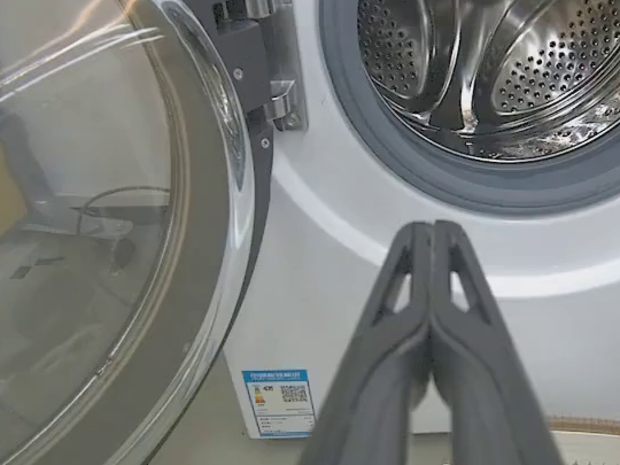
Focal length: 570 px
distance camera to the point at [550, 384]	568 mm
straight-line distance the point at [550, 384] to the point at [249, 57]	443 mm
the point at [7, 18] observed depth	259 mm
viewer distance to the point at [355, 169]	490 mm
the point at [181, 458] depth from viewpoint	723 mm
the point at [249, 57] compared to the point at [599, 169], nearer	the point at [249, 57]
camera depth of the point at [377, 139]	472 mm
